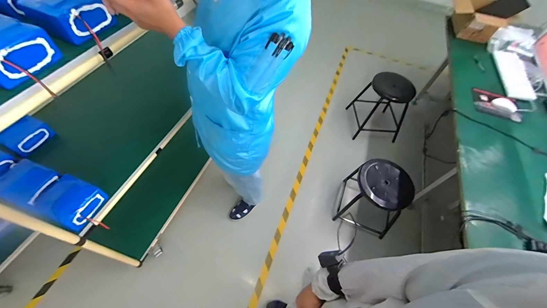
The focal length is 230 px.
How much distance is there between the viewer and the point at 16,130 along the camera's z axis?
0.881 m

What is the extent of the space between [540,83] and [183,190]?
199.9 centimetres

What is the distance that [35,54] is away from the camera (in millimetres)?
520

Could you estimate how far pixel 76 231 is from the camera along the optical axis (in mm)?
769

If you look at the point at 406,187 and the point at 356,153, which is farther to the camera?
the point at 356,153

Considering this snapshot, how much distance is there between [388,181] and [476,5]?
4.470 feet

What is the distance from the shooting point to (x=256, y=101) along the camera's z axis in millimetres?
580

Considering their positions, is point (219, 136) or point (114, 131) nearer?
point (219, 136)

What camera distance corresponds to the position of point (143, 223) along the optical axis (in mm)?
1338

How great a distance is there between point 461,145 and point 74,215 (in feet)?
4.922

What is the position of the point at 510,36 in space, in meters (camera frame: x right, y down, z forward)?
(1.344, -0.664, 1.329)

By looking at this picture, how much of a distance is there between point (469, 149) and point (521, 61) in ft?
2.344

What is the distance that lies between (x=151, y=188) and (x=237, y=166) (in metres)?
0.726

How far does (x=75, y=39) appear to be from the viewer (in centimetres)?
59.3

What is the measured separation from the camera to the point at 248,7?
0.518 m

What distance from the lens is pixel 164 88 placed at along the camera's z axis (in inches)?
39.62

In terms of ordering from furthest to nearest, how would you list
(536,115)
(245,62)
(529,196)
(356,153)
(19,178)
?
(356,153) > (536,115) > (529,196) > (19,178) > (245,62)

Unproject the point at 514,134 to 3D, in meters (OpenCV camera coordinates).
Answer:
(1.050, -0.085, 1.021)

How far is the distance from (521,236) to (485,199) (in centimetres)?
14.3

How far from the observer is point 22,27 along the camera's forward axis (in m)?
0.512

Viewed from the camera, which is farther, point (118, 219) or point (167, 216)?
point (167, 216)

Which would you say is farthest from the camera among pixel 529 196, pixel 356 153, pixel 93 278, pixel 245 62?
pixel 356 153

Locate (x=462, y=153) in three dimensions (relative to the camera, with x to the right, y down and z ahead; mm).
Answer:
(810, -2, 1002)
